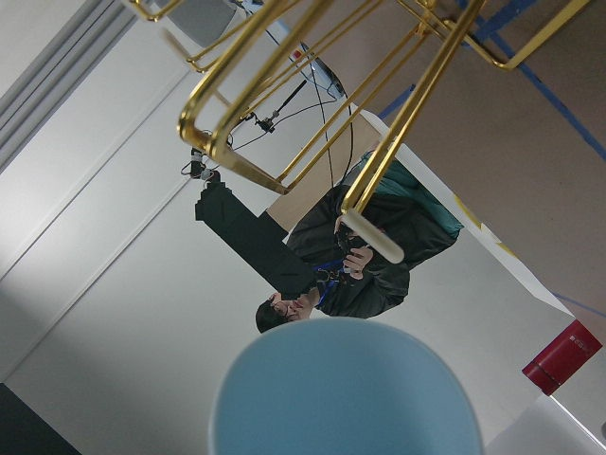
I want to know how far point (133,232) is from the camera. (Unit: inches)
102.0 inches.
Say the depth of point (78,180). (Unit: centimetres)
257.6 centimetres.
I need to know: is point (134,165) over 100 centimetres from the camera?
Yes.
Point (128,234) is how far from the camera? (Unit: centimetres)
260.0 centimetres.
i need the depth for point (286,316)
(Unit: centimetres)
174.3 centimetres.
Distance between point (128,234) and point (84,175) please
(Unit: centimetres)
42.3 centimetres.
